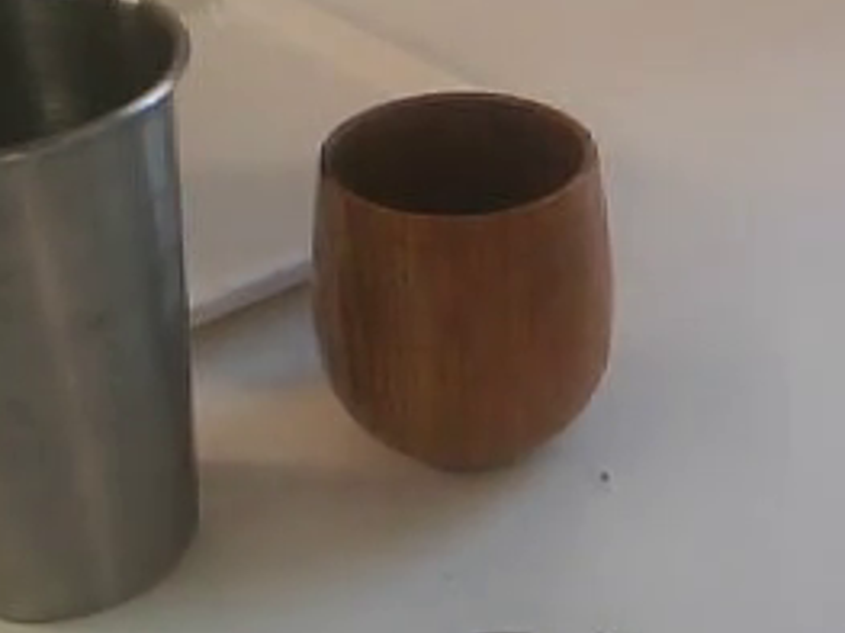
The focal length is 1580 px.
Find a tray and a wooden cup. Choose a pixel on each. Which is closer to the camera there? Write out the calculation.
Tray: pixel (277, 69), depth ~ 59.9 cm
Wooden cup: pixel (464, 245), depth ~ 34.4 cm
Depths: 34.4 < 59.9
Closer to the camera: wooden cup
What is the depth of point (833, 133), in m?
0.547
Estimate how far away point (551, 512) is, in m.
0.383
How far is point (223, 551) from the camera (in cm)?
37.3
